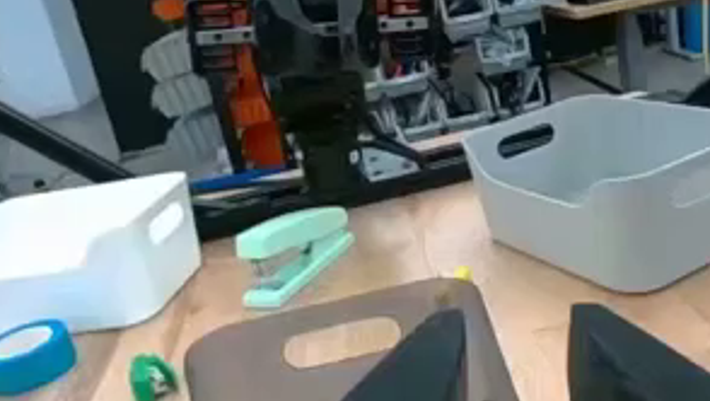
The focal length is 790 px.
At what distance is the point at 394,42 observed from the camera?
605mm

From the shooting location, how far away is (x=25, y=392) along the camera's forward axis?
0.56 m

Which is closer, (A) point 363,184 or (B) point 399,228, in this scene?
(B) point 399,228

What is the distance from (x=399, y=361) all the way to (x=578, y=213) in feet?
1.39

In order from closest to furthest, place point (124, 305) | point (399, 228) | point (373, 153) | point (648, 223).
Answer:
1. point (648, 223)
2. point (124, 305)
3. point (399, 228)
4. point (373, 153)

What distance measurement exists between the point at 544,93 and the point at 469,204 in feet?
5.77

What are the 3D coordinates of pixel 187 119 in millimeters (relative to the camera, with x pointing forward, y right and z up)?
(2883, -592, 290)

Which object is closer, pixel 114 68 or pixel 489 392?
pixel 489 392

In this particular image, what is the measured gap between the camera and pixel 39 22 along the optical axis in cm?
492.1

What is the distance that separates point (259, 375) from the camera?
38.2cm

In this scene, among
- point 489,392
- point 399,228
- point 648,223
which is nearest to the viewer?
point 489,392

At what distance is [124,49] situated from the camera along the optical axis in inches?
173.55

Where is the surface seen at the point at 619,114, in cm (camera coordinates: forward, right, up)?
(64.5, 22.5, 7.3)

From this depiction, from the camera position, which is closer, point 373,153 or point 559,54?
point 373,153

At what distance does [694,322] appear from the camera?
1.414ft

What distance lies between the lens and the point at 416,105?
2.38 metres

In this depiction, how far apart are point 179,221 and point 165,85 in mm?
2285

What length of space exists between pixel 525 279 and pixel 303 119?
0.29 meters

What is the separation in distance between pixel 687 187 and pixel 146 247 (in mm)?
397

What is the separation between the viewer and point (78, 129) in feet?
16.30

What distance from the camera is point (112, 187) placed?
2.312 ft

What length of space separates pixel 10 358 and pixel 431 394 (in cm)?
53.8

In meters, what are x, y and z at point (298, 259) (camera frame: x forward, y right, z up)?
(0.622, -0.043, -0.046)
